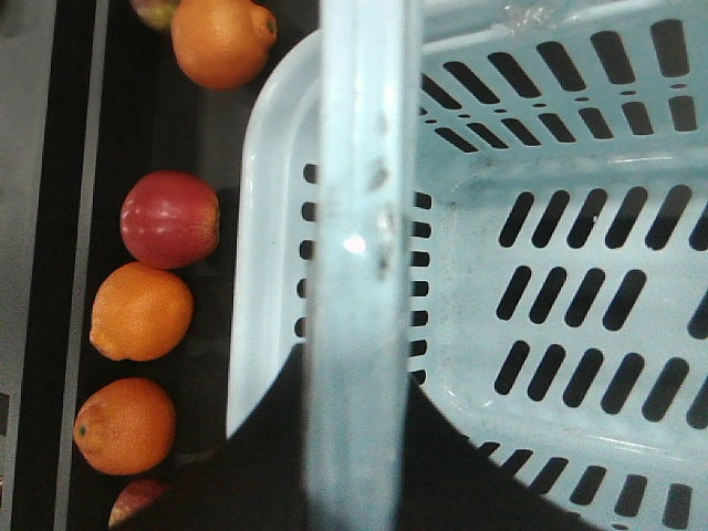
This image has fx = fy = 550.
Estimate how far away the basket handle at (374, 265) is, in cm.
7.4
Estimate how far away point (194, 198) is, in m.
0.50
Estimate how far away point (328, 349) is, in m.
0.08
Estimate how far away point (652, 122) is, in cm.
24.1
